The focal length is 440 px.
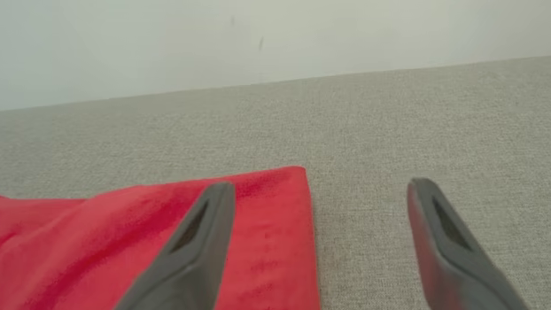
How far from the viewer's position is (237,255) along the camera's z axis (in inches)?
8.32

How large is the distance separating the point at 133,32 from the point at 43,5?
131 millimetres

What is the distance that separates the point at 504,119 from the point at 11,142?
0.445 metres

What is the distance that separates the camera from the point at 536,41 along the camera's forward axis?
57.2cm

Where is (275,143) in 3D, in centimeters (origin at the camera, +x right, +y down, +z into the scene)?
(0.1, -0.9, 34.3)

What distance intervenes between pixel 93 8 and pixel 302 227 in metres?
0.575

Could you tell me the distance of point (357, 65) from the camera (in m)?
0.635

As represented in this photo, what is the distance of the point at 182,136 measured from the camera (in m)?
0.386

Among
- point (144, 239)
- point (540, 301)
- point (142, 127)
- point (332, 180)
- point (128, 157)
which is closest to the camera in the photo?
point (540, 301)

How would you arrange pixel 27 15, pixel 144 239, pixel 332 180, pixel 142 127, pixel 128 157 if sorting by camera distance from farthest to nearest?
pixel 27 15, pixel 142 127, pixel 128 157, pixel 332 180, pixel 144 239

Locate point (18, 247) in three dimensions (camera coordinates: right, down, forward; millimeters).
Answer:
(-127, 46, 230)

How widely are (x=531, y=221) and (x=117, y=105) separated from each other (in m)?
0.419

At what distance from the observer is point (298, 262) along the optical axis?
0.206 metres

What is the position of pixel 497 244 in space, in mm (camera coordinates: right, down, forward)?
(119, 47, 216)

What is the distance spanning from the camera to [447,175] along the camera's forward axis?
0.268 metres

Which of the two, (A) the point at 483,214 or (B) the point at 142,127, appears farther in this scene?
(B) the point at 142,127

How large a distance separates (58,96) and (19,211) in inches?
21.26

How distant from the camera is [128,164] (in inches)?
14.09

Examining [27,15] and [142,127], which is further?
[27,15]

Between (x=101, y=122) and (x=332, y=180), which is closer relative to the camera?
(x=332, y=180)

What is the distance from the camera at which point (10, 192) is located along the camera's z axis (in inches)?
13.84

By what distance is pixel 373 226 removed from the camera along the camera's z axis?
244mm

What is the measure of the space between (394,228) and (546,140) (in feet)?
0.467
